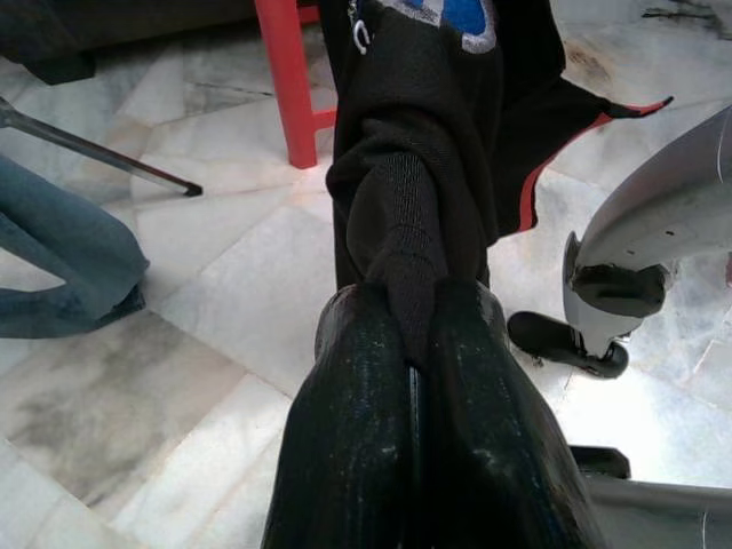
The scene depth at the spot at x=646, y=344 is 72 centimetres.
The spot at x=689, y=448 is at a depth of 66 centimetres.
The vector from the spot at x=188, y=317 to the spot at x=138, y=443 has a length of 21 centimetres.
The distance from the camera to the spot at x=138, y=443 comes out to 71 centimetres.
